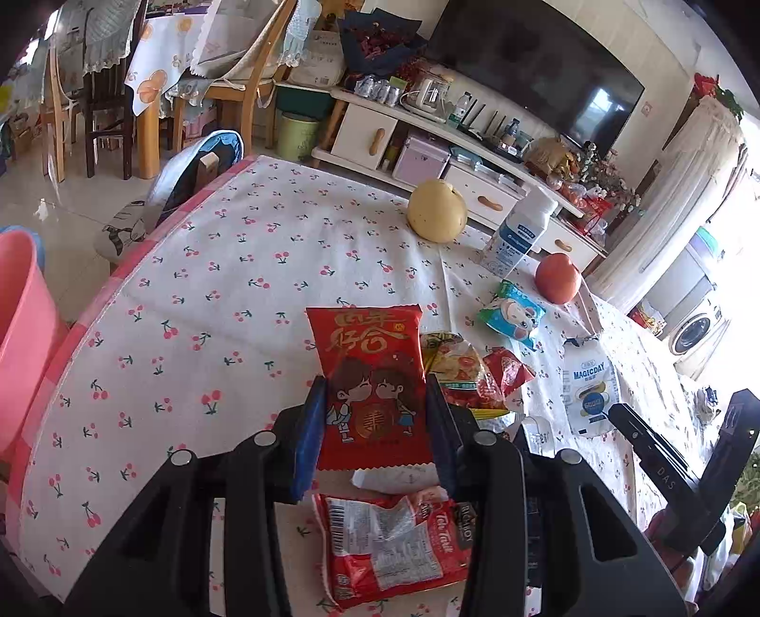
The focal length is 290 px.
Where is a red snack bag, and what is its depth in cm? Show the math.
Position in the image: (370, 359)
Endpoints: (328, 388), (424, 382)
Size in the image = √((424 - 328)² + (388 - 382)²) = 96 px
True size ≈ 3.7 cm
Distance = focal length · true size / size in the image = 290 · 3.7 / 96 = 11.2 cm
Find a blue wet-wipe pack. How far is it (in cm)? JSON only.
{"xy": [513, 313], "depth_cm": 29.5}
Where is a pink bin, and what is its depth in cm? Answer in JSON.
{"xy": [423, 159], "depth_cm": 120.0}
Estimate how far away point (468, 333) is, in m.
0.284
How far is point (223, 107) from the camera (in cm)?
128.4
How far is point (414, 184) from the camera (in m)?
1.304
